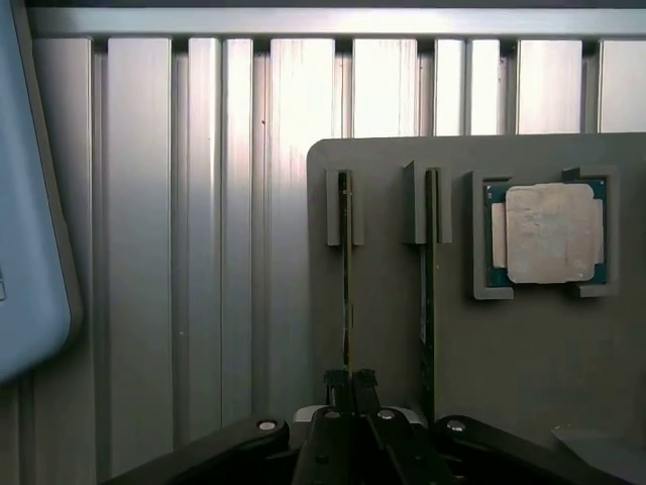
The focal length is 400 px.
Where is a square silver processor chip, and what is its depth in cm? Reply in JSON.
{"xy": [555, 219], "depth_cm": 17.1}
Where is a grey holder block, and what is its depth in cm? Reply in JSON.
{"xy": [416, 171], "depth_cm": 16.4}
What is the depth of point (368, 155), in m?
0.186
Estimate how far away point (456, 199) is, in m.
0.183
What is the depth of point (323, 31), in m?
0.192
